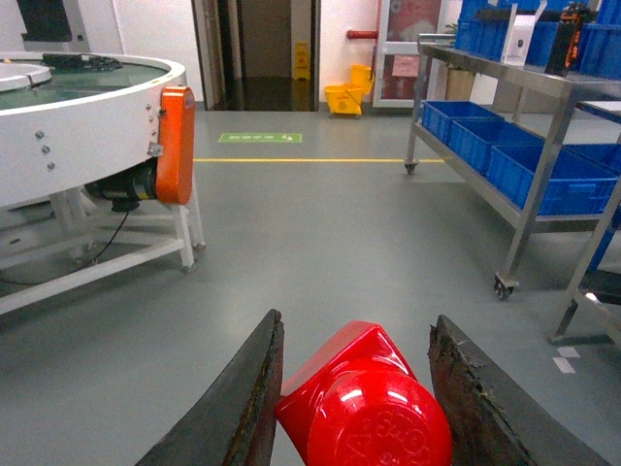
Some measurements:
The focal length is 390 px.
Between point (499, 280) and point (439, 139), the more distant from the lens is point (439, 139).
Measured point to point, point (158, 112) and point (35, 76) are 0.61 meters apart.
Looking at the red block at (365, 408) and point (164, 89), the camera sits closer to the red block at (365, 408).
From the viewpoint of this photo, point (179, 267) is 1.90 meters away.
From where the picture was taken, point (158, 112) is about 1.44 meters away.
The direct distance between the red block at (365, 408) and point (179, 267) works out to 1.95 meters.
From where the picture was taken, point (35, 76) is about 1.58 meters away.
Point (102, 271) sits 1.58 meters from the camera.
